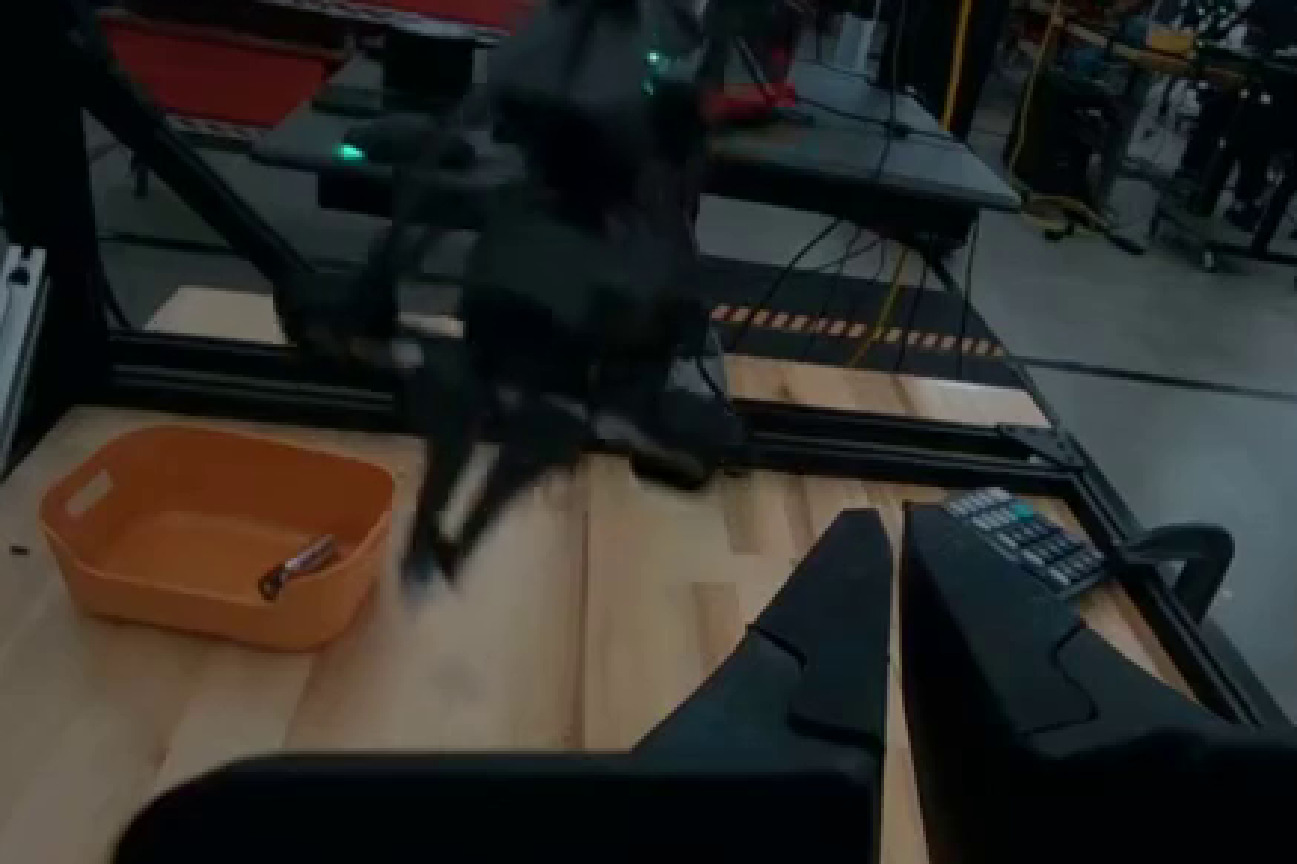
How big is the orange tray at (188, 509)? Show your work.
Real span ≈ 16.5 cm
Edges: (44, 500), (379, 565)
Span in pixels = √((379 - 44)² + (565 - 500)²) = 341 px
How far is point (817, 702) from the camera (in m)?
0.06
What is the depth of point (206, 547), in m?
0.53
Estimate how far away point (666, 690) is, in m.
0.53
